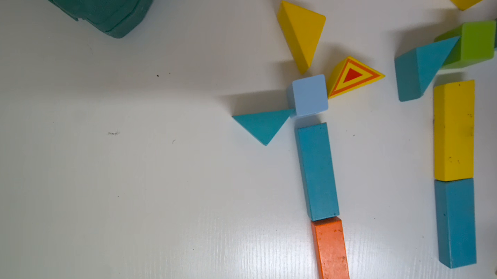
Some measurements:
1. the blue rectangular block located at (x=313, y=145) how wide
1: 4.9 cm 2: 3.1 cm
2: 3.1 cm
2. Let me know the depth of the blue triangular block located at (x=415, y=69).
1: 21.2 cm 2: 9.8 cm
1: 21.2 cm
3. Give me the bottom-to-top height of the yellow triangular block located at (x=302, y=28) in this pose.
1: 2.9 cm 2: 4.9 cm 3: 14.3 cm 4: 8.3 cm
1: 2.9 cm
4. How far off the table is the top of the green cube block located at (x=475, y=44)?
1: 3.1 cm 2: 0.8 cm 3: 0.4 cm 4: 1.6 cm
1: 3.1 cm
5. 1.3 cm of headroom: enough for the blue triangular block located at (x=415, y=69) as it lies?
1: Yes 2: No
2: No
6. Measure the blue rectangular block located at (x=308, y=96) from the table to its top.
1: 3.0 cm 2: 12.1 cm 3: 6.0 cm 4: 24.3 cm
1: 3.0 cm
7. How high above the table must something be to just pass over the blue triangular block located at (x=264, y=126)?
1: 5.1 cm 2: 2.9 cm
2: 2.9 cm
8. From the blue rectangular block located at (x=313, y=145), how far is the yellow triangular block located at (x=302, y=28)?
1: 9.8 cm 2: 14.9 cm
1: 9.8 cm
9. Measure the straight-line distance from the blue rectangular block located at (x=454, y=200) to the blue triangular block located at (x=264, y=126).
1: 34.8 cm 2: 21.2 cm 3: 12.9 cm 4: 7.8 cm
2: 21.2 cm
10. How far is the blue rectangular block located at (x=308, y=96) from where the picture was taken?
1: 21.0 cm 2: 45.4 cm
1: 21.0 cm
